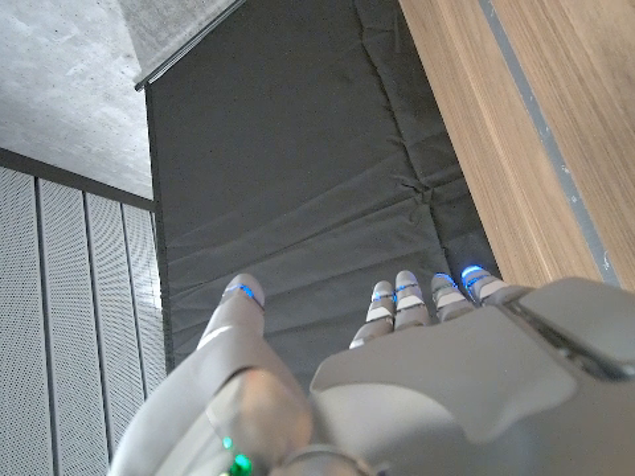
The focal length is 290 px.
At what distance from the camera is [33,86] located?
1.121 meters

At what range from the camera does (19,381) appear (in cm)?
110.2

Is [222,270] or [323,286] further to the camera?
[222,270]

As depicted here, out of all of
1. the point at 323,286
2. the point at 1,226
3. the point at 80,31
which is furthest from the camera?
the point at 1,226

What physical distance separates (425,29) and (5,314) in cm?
160.4

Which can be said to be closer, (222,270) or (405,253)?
(405,253)

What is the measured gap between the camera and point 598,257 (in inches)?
8.61

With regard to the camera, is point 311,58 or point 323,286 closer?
point 323,286

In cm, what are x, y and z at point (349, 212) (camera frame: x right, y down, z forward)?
(7.7, -5.5, 69.2)

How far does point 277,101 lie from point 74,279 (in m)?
1.276

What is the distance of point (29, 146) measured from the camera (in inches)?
53.41

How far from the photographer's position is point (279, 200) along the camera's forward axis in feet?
2.570

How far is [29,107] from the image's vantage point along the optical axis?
119.4 cm

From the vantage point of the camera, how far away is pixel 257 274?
774mm

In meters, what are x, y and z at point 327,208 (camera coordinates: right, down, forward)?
(0.025, -0.066, 0.719)

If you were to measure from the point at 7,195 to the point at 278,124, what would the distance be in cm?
128.1

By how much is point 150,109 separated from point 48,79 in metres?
0.370

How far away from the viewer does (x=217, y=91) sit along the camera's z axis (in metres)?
0.955

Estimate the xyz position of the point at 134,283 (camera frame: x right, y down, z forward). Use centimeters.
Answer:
(-102.0, 23.8, 167.2)

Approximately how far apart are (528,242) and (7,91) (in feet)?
5.364

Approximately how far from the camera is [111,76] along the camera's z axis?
3.750 ft

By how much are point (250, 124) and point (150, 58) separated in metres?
0.561

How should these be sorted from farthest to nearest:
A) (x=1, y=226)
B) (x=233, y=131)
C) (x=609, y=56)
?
(x=1, y=226) → (x=233, y=131) → (x=609, y=56)
